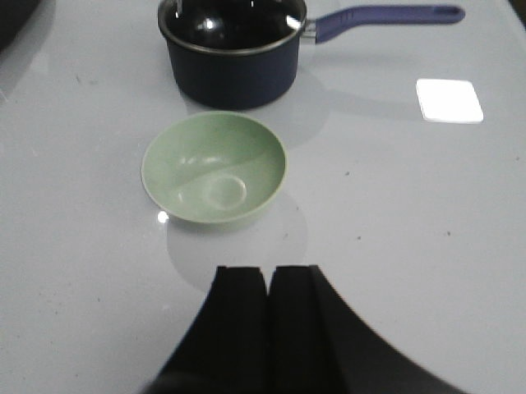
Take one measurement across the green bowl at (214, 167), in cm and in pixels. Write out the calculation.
True size ≈ 13.5 cm
Edge pixels: (141, 167), (285, 167)
Size in the image = 285 - 141 = 144 px
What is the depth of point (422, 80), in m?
0.537
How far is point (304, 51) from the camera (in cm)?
57.4
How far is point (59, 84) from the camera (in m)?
0.521
